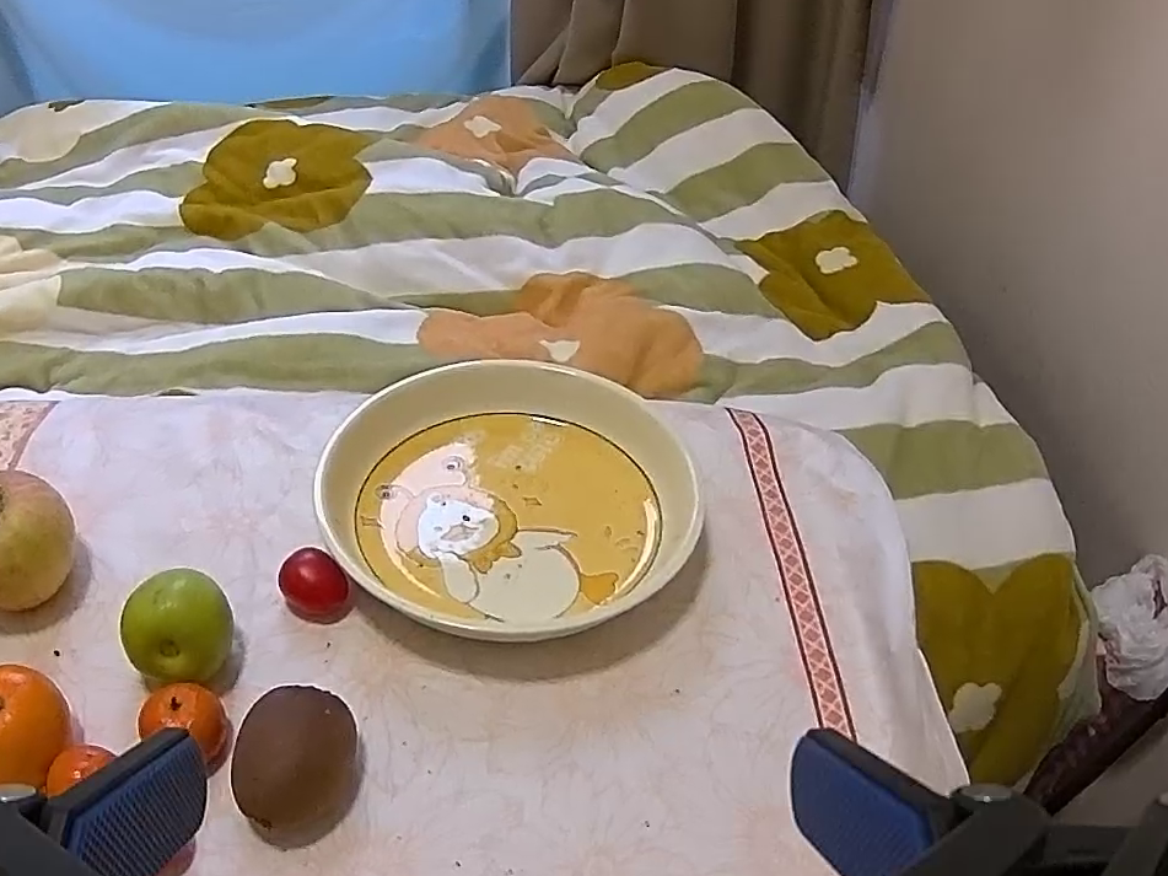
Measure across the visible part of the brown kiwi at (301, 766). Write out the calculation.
Actual size ~ 5.4 cm
Edge pixels: (230, 766), (360, 766)
Apparent size = 360 - 230 = 130 px
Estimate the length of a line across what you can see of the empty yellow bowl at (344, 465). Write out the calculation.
Actual size ~ 19.8 cm
Edge pixels: (315, 502), (703, 502)
Apparent size = 703 - 315 = 388 px
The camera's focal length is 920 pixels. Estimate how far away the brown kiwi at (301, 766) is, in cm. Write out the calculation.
Distance = focal length * actual size / apparent size = 920 * 5.4 / 130 = 38.2 cm
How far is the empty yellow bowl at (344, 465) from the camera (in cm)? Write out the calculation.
Distance = focal length * actual size / apparent size = 920 * 19.8 / 388 = 46.9 cm
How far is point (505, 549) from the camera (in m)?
0.47
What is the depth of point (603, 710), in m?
0.41
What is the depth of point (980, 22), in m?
1.00
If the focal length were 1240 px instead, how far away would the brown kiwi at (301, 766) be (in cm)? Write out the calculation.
Distance = focal length * actual size / apparent size = 1240 * 5.4 / 130 = 51.5 cm
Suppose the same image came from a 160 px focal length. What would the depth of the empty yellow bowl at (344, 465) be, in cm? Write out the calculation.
Distance = focal length * actual size / apparent size = 160 * 19.8 / 388 = 8.2 cm
